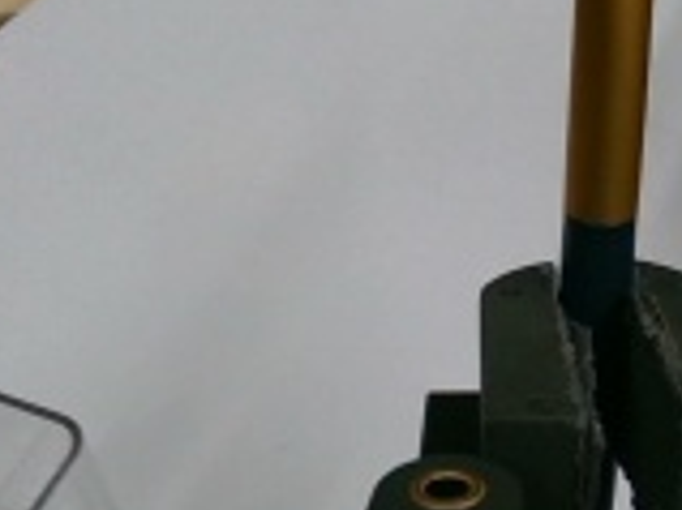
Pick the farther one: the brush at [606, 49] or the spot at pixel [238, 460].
the spot at pixel [238, 460]
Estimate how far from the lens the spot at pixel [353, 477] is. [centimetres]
29.1 cm
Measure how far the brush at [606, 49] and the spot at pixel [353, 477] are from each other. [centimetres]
22.4 cm
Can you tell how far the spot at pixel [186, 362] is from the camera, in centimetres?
32.1 cm
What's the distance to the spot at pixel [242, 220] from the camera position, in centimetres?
36.0 cm
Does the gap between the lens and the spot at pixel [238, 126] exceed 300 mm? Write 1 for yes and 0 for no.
1
